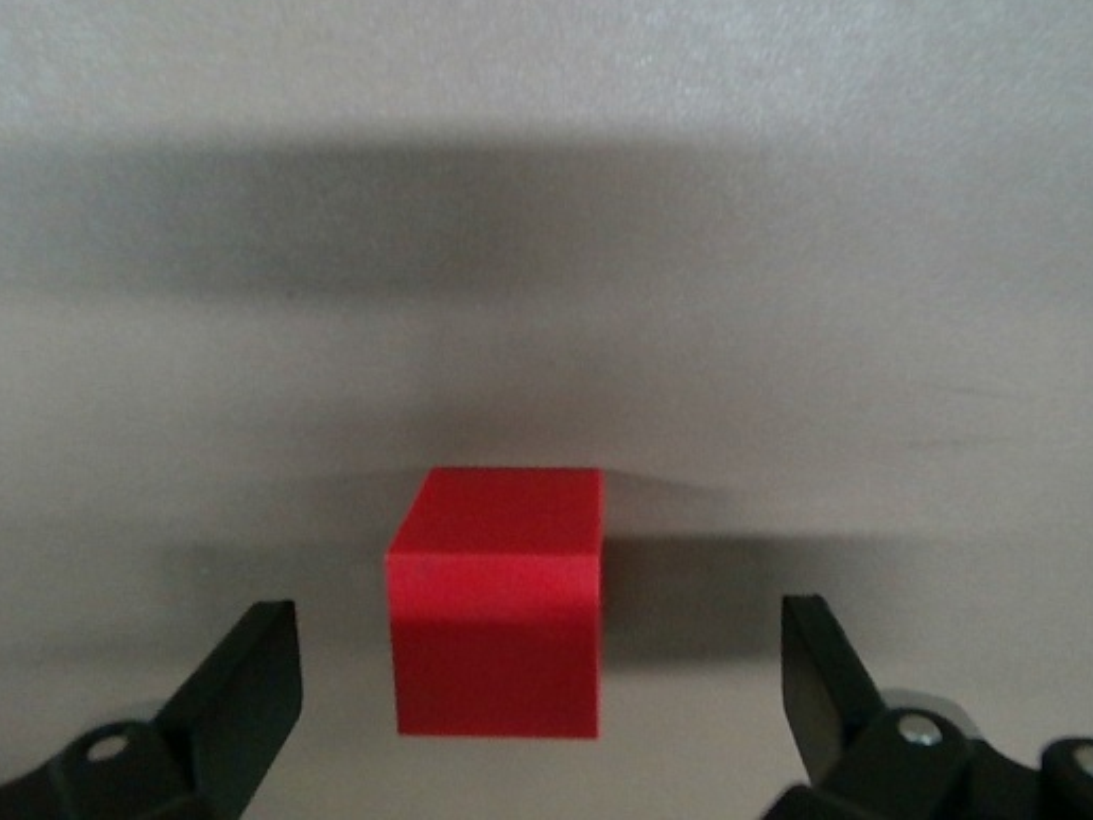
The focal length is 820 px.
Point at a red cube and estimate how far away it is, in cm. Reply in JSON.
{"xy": [493, 555], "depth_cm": 13.1}
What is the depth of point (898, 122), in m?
0.14
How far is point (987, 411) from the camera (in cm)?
15.7
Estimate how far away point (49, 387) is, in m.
0.16
